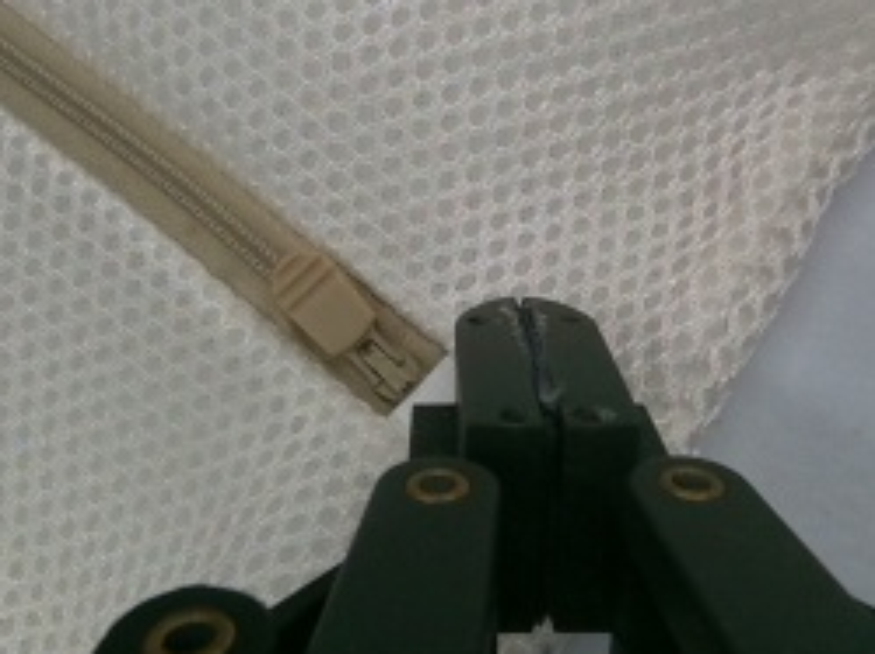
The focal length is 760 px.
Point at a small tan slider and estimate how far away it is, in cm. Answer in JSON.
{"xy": [334, 306], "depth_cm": 10.3}
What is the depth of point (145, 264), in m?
0.106
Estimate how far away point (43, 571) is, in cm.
9.9
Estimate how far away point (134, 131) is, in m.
0.115
